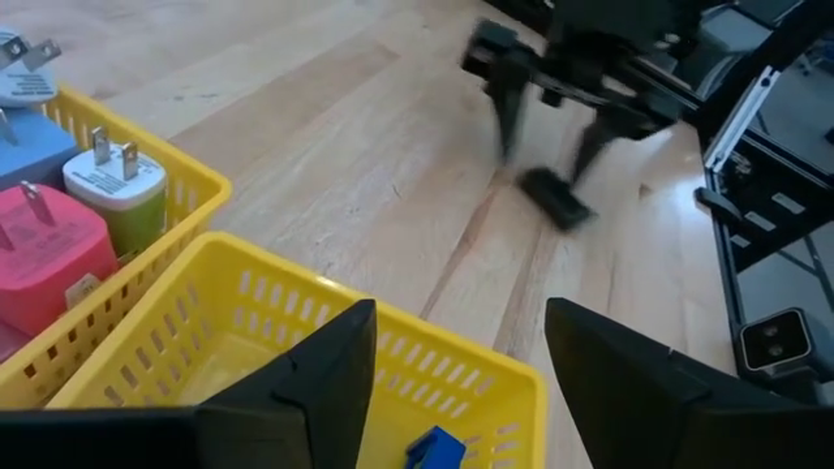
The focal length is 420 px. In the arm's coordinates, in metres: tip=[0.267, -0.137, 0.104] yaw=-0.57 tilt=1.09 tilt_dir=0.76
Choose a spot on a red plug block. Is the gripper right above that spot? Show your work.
Red plug block: at (56, 248)
Spot straight below the gripper: (336, 429)
Offset right in the image ≈ -0.112 m
Offset up in the image ≈ 0.027 m
Image right, in the arm's axes = (cos(yaw), sin(yaw)) = (cos(-0.57), sin(-0.57)) = (0.842, -0.540)
Image up, in the arm's axes = (-sin(yaw), cos(yaw)) = (0.540, 0.842)
Move = offset right × image right + offset up × image up = -0.112 × (0.842, -0.540) + 0.027 × (0.540, 0.842) = (-0.080, 0.083) m
Target = tip + move = (0.267, -0.137) + (-0.080, 0.083) = (0.187, -0.054) m
Distance to move = √((-0.080)² + 0.083²) = 0.115 m
Lined up (within 0.02 m)? 0.115 ≥ 0.02, so no
